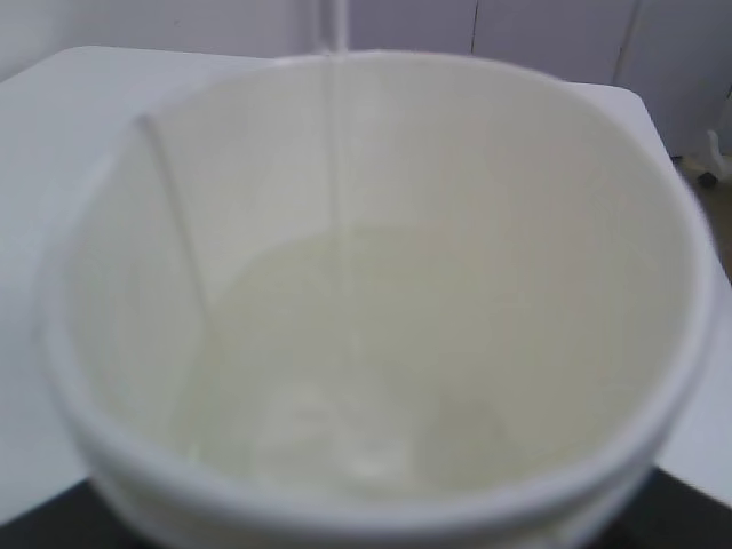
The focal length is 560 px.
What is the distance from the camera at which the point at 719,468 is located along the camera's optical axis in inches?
8.27

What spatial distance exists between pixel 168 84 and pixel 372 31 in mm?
1018

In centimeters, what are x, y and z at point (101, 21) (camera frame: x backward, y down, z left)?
(-61.6, -25.5, 28.8)

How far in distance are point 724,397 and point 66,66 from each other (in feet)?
1.90

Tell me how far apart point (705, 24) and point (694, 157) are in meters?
0.40

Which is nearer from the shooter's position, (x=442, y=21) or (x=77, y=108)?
(x=77, y=108)

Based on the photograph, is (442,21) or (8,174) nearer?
(8,174)

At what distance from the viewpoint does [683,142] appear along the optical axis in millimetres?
1656

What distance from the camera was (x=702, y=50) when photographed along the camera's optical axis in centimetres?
147.6

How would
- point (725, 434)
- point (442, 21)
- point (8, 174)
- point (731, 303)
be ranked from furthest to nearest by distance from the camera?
1. point (442, 21)
2. point (8, 174)
3. point (731, 303)
4. point (725, 434)

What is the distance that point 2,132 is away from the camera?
1.406 feet

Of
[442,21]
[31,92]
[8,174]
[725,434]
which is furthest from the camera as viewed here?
[442,21]

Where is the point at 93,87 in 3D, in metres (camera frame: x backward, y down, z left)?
(-0.500, -0.148, 0.240)

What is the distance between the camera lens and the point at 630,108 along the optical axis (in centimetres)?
47.3

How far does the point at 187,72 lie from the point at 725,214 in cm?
156.6

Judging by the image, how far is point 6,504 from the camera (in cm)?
20.1

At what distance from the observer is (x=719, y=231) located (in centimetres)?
151.6

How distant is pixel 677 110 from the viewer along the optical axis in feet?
5.21

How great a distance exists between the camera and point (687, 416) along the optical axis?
0.23 meters

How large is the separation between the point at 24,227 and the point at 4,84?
248 millimetres

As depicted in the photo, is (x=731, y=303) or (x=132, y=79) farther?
(x=132, y=79)

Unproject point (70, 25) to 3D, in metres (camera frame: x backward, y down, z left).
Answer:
(-0.591, -0.240, 0.308)

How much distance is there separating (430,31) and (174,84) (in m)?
1.08
